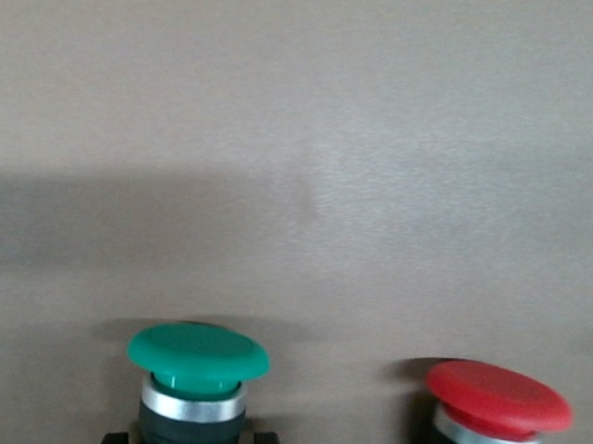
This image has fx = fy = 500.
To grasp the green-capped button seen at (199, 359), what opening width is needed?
0.036 m

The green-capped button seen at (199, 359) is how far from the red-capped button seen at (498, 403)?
0.082 m

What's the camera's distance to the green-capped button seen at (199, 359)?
0.128 m

